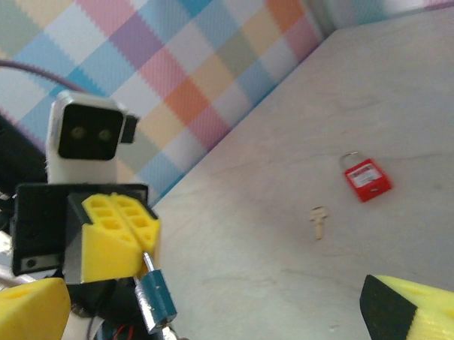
lateral and vertical TCP move to the blue padlock @ (x=155, y=300) (cm; use signs: + is right and down): [-2.8, +4.4]
fingertips to the key along approach axis (cm): 25.1
the red padlock @ (x=366, y=180) from gripper fingertips (cm): 32.1
the key lateral offset from the fingertips (cm; count right as positive): +13.7
depth at the blue padlock @ (x=155, y=300) (cm): 14.5
